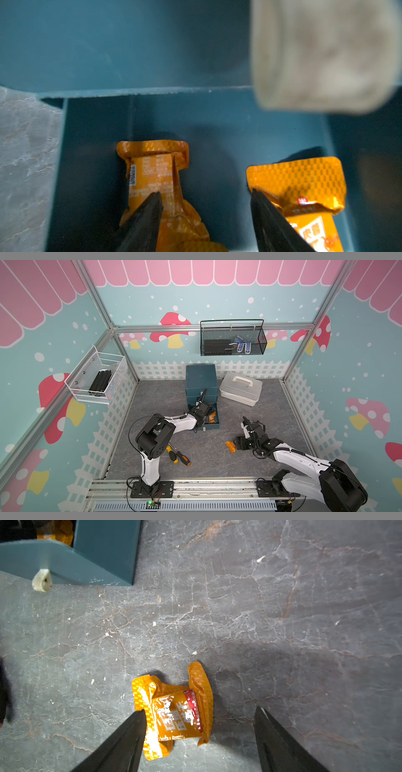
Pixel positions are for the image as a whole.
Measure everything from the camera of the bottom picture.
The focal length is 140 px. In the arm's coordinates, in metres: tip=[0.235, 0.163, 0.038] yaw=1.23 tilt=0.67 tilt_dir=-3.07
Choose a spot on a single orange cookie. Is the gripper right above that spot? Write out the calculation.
Single orange cookie: at (176, 709)
Going straight down, the gripper lands at: (203, 715)
Error right in the picture ~ -0.021 m
Error up in the picture ~ 0.003 m
Picture right, in the arm's axes = (cos(yaw), sin(yaw)) = (cos(1.23), sin(1.23)) = (0.334, 0.942)
Picture up, in the arm's axes = (-sin(yaw), cos(yaw)) = (-0.942, 0.334)
Move = error right * picture right + error up * picture up = -0.021 * (0.334, 0.942) + 0.003 * (-0.942, 0.334) = (-0.010, -0.019) m
New position = tip + move = (0.235, 0.163) + (-0.010, -0.019) = (0.225, 0.144) m
Length of the move = sqrt((-0.010)**2 + (-0.019)**2) = 0.021 m
Lined up (within 0.02 m)? 0.021 >= 0.02, so no
